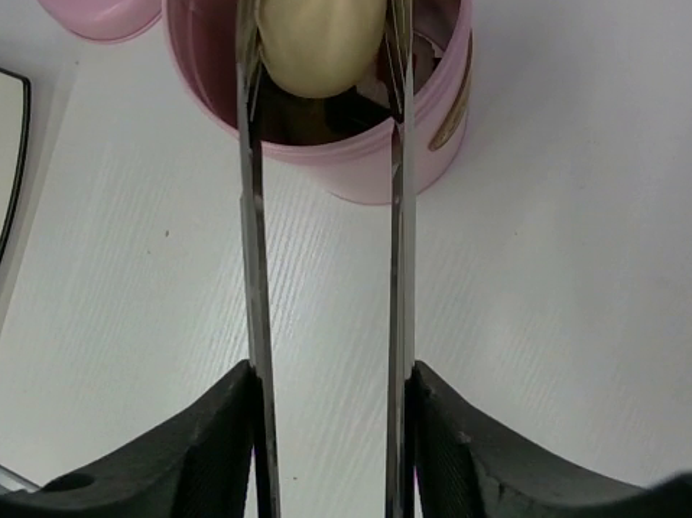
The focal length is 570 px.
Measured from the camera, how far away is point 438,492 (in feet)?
0.342

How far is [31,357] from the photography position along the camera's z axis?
1.285ft

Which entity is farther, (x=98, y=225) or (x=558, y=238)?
(x=98, y=225)

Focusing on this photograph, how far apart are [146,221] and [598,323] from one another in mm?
286

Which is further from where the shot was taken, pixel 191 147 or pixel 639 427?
pixel 191 147

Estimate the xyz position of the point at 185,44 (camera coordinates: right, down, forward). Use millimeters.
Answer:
(-58, -78, 208)

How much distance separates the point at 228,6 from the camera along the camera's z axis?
0.228 m

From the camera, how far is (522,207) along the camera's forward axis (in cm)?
32.4

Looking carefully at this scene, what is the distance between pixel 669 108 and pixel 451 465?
290 mm

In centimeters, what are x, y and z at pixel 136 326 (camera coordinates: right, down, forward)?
(-14.1, 4.6, 37.4)

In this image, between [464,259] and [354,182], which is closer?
[354,182]

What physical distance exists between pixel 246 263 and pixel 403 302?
0.101 meters

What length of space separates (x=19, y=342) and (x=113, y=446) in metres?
0.102

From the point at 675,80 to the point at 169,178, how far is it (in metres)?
0.301

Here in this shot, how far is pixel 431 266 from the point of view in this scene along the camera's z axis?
0.334 m

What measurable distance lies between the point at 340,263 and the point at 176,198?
0.117 meters

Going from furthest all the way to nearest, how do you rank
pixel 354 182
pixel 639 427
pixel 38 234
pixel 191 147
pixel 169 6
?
1. pixel 38 234
2. pixel 191 147
3. pixel 639 427
4. pixel 354 182
5. pixel 169 6

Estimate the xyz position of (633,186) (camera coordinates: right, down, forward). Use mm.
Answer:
(157, -39, 312)

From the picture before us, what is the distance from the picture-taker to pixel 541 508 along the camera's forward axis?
52mm

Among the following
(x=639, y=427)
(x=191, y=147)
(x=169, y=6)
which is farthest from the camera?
(x=191, y=147)

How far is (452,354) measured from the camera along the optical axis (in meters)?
0.330

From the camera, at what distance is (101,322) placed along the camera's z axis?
380mm

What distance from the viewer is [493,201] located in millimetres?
327
